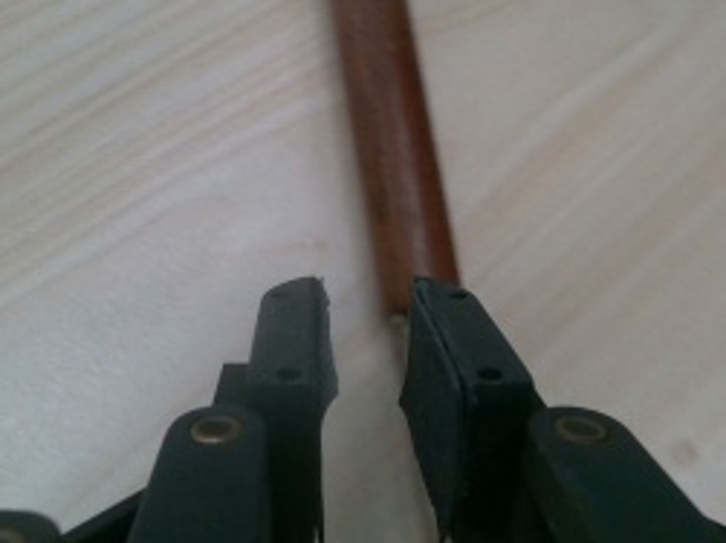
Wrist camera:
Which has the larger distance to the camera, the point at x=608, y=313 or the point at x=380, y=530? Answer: the point at x=608, y=313
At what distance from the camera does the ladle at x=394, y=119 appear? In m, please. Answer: 0.135 metres
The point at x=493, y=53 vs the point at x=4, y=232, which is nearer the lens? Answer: the point at x=4, y=232
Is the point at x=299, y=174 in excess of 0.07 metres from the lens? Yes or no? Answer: yes
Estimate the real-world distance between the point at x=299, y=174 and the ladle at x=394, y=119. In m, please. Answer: 0.024 metres
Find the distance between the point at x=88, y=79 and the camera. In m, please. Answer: 0.136 metres
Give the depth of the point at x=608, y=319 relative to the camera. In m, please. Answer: 0.151 metres
